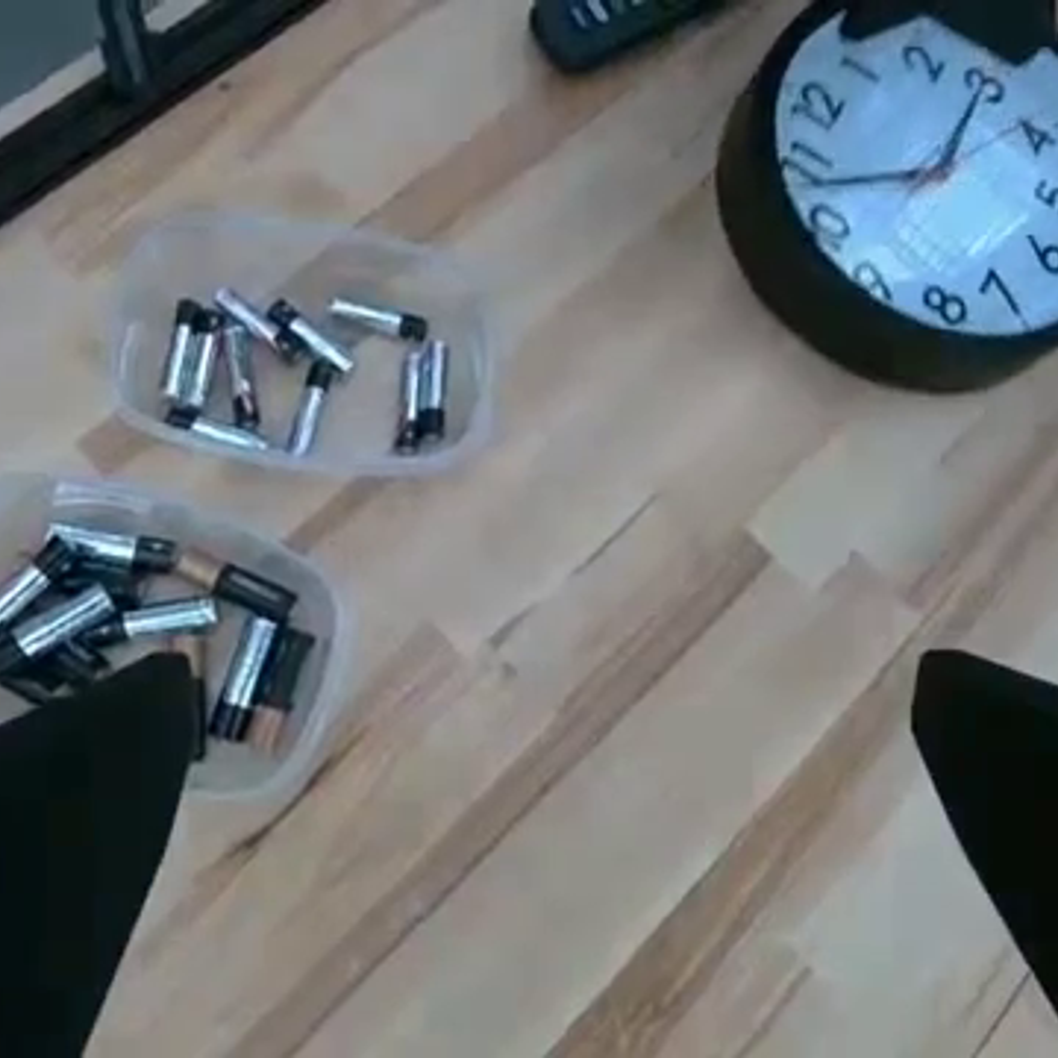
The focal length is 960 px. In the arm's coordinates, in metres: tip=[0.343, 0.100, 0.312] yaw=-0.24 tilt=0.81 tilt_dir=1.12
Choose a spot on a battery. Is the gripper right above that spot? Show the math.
Battery: pixel (54, 559)
Where the gripper would land: (345, 903)
Offset right in the image ≈ -0.128 m
Offset up in the image ≈ 0.127 m
Image right, in the arm's axes = (cos(yaw), sin(yaw)) = (cos(-0.24), sin(-0.24)) = (0.971, -0.238)
Image up, in the arm's axes = (-sin(yaw), cos(yaw)) = (0.238, 0.971)
Move = offset right × image right + offset up × image up = -0.128 × (0.971, -0.238) + 0.127 × (0.238, 0.971) = (-0.094, 0.154) m
Target = tip + move = (0.343, 0.100) + (-0.094, 0.154) = (0.249, 0.254) m
Distance to move = √((-0.094)² + 0.154²) = 0.180 m
Lined up (within 0.02 m)? 0.180 ≥ 0.02, so no
